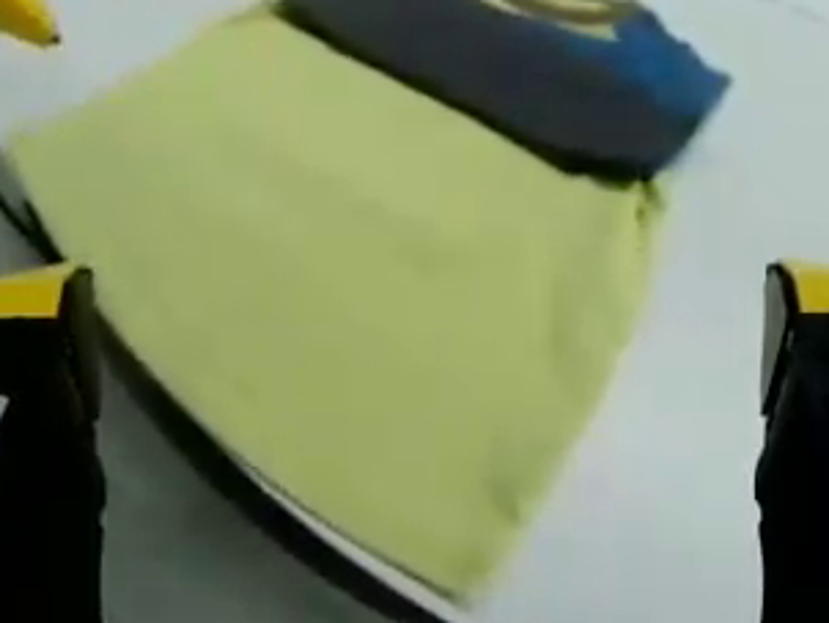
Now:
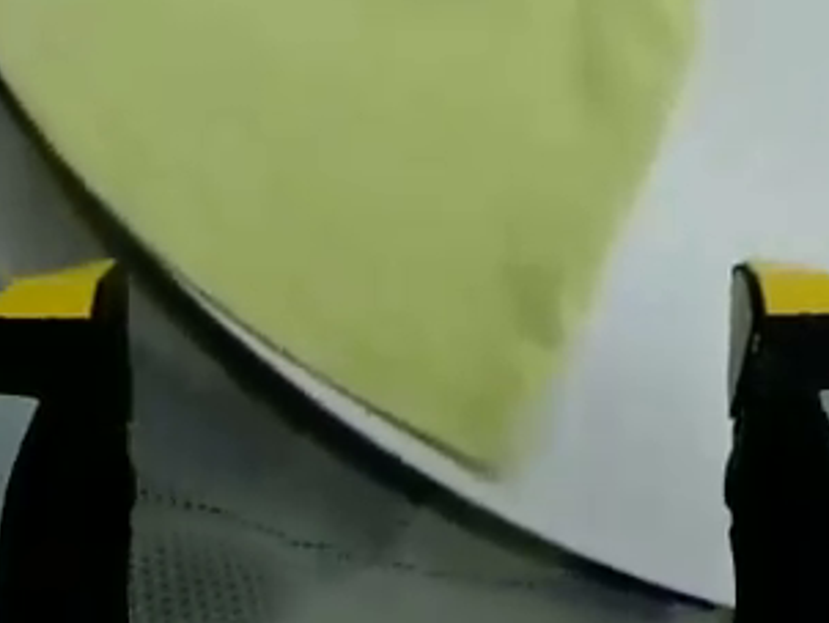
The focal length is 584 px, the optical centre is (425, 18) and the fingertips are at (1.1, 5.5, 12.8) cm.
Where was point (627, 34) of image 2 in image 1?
[588, 315]
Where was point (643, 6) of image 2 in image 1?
[605, 293]
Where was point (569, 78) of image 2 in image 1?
[540, 340]
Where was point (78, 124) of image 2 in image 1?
[130, 304]
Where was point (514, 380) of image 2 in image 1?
[481, 538]
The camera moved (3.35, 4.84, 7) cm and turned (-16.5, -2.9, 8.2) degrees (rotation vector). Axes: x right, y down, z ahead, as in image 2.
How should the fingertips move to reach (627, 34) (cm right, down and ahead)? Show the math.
Same point in image 1: (588, 315)
Lens distortion: too large to triangulate
Estimated depth: about 20.4 cm
Right of the camera: about 7.4 cm
Down from the camera: about 0.6 cm
Offset = (right, down, depth) - fingertips = (7.4, 0.6, 20.4) - (1.1, 5.5, 12.8) = (6.3, -4.9, 7.6) cm
Between the fingers? no
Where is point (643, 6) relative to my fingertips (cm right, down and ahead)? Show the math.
Same point in image 1: (605, 293)
Lens distortion: too large to triangulate
Estimated depth: about 20.9 cm
Right of the camera: about 8.2 cm
Down from the camera: about -0.4 cm
Offset = (right, down, depth) - fingertips = (8.2, -0.4, 20.9) - (1.1, 5.5, 12.8) = (7.1, -5.9, 8.1) cm
Between the fingers? no
